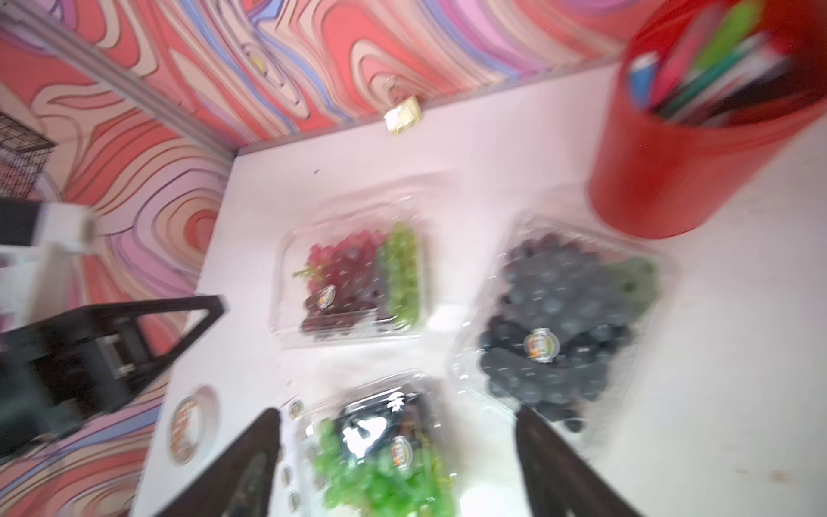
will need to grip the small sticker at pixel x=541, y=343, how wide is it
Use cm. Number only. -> 2.7
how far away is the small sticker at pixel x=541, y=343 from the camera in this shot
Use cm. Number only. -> 24.1
